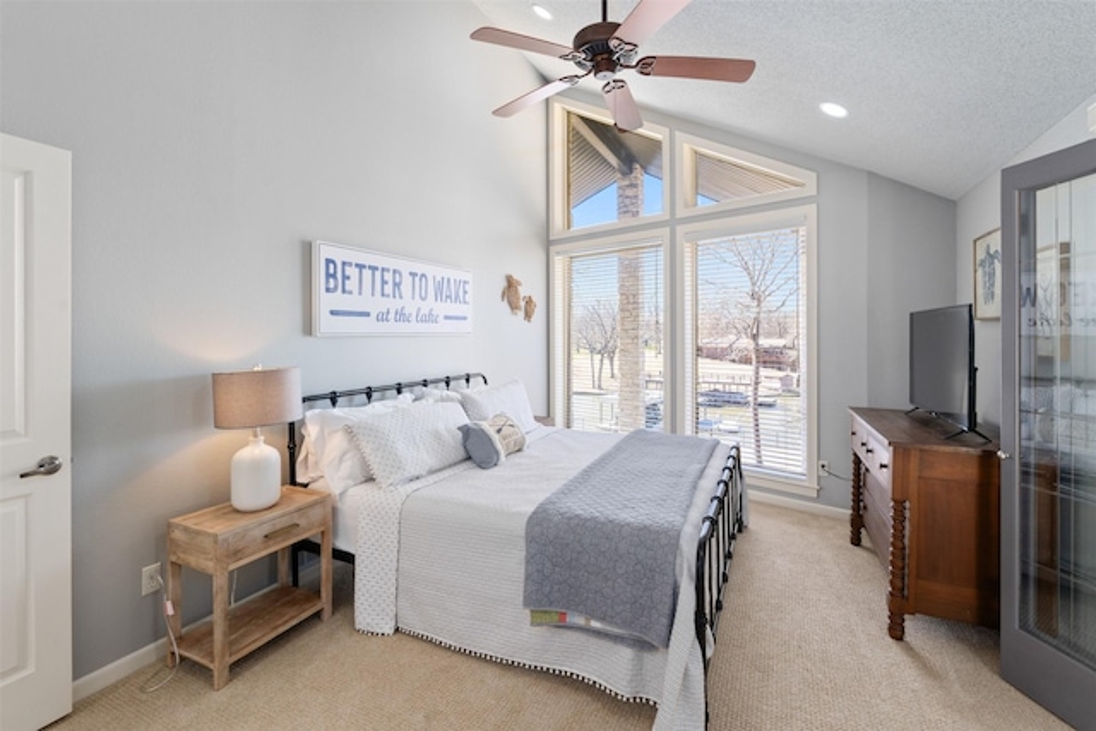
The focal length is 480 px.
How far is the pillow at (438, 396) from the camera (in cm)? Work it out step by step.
Edges: (416, 395), (460, 396)
Physical span ≈ 30.7 cm
Span in the image = √((460 - 416)² + (396 - 395)²) = 44 px
Depth = focal length × physical span / span in the image = 480 × 30.7 / 44 = 334.9 cm
